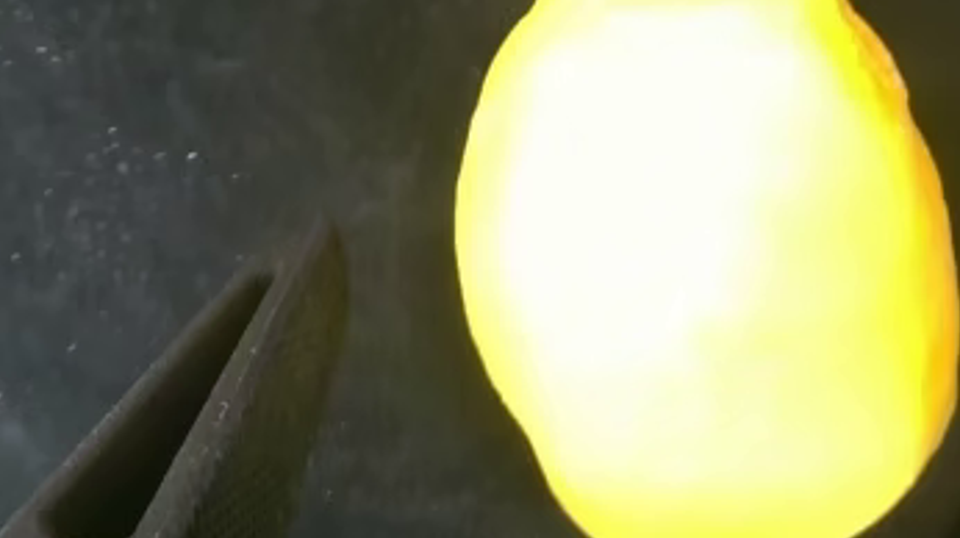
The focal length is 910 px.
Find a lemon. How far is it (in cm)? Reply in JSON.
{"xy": [706, 262], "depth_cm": 9.0}
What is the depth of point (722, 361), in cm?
9.4
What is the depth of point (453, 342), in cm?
15.6
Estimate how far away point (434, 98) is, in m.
0.137
